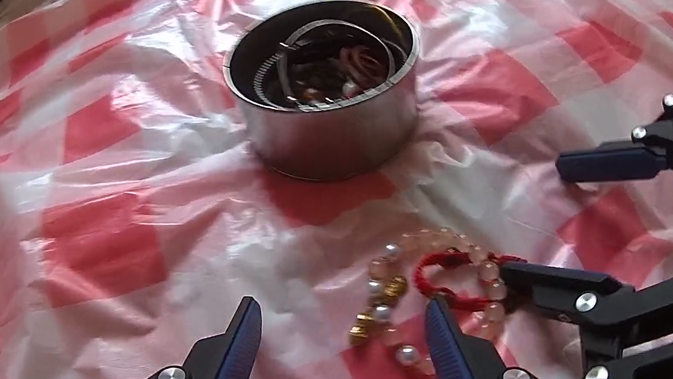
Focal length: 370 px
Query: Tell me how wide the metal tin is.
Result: Approximately 3.2 inches
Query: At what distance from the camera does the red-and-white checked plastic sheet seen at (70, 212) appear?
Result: Approximately 5.5 inches
